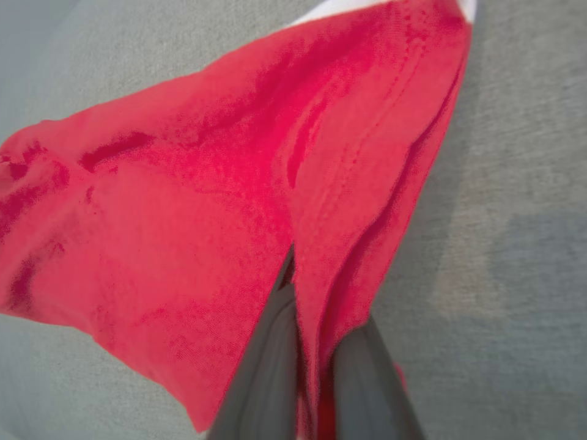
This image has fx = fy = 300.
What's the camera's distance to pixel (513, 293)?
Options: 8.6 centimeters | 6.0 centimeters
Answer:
8.6 centimeters
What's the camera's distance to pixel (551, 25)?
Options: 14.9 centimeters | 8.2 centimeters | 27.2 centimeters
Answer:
8.2 centimeters
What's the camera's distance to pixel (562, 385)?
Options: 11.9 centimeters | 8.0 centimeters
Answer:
8.0 centimeters
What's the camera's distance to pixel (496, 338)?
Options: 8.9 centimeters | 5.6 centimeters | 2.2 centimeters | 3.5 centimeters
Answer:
8.9 centimeters
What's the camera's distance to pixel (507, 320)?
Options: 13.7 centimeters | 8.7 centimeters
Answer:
8.7 centimeters
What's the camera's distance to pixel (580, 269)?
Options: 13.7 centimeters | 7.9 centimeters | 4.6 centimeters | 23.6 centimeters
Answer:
7.9 centimeters
